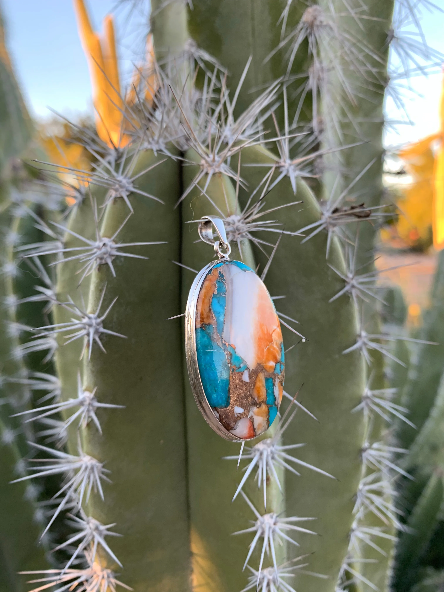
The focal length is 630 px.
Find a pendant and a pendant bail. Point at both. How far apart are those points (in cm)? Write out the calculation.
Pendant: at (232, 344), depth ≈ 14.4 cm
Pendant bail: at (209, 234), depth ≈ 14.8 cm
Gap across the image ≈ 2.6 cm
Depth gap = 14.8 - 14.4 = 0.4 cm
Distance = sqrt(gap across the image^2 + depth gap^2) = sqrt(2.6^2 + 0.4^2) = 2.6 cm
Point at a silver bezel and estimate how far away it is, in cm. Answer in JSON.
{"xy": [193, 355], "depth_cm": 14.2}
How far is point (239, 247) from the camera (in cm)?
15.7
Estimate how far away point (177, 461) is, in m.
0.173
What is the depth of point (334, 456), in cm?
17.6
